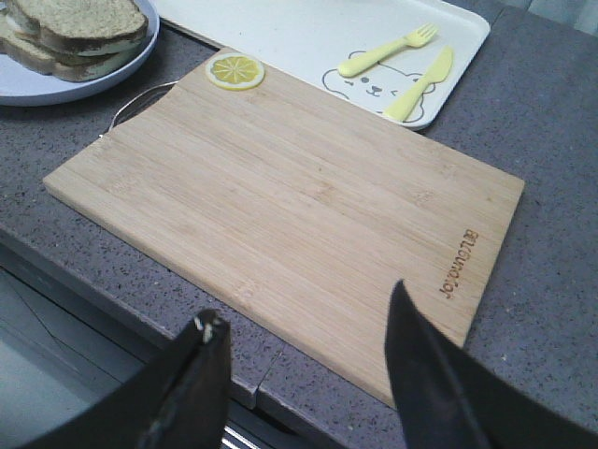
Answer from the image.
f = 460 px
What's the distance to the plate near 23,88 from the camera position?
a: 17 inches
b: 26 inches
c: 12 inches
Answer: a
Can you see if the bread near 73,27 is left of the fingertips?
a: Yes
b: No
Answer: a
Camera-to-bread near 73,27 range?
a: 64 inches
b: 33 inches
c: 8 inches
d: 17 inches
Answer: d
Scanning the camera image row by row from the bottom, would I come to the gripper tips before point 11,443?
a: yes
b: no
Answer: b
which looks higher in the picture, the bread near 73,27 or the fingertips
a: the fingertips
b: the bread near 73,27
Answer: b
